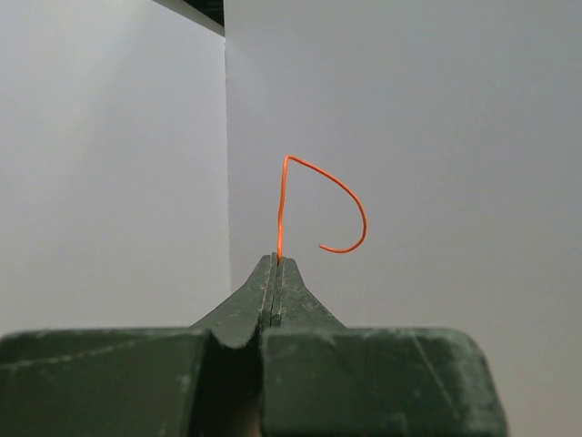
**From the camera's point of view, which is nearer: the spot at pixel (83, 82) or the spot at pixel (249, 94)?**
The spot at pixel (83, 82).

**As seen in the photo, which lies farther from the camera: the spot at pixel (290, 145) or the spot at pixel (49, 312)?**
The spot at pixel (290, 145).

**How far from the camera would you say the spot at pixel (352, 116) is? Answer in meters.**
0.510 m.

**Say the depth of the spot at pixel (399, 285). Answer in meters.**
0.525 m.

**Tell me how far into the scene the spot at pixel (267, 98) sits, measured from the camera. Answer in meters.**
0.561 m.

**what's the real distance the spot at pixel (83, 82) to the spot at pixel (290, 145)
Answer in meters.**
0.284 m.

